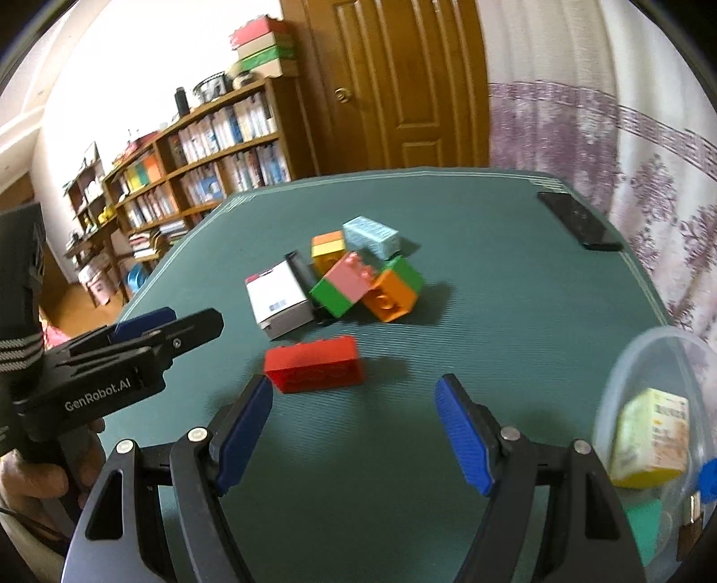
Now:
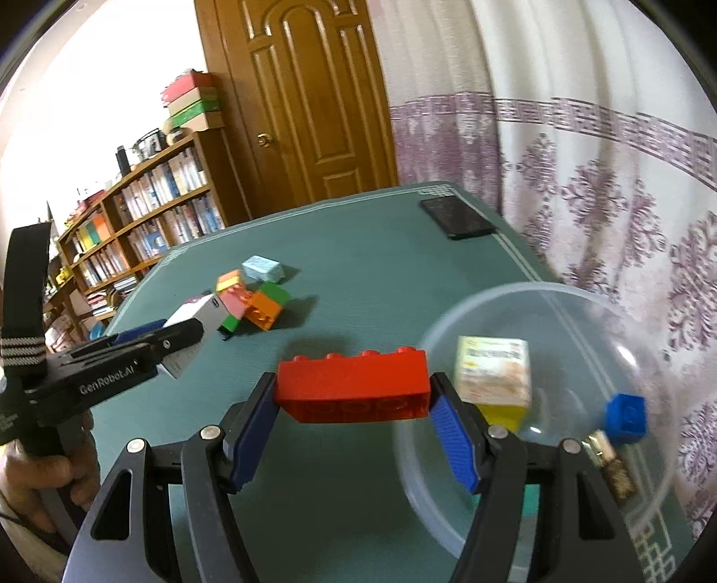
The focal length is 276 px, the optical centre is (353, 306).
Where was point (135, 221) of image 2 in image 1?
[189, 164]
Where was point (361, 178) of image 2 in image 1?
[442, 151]
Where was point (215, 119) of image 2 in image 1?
[289, 67]
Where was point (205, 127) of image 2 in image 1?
[278, 73]
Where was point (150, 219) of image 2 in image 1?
[207, 164]
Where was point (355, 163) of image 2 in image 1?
[439, 133]
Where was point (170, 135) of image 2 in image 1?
[238, 78]
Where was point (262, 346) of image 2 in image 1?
[382, 345]
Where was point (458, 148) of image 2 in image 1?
[574, 144]
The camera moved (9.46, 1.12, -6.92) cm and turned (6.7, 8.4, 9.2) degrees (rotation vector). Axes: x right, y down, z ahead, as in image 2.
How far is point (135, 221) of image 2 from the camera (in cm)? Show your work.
Match in image 1: (189, 164)
Lens distortion: too large to triangulate
Estimated depth ≈ 113.1 cm
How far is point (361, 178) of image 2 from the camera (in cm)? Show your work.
Match in image 1: (442, 151)
Lens distortion: too large to triangulate
Estimated depth ≈ 125.0 cm
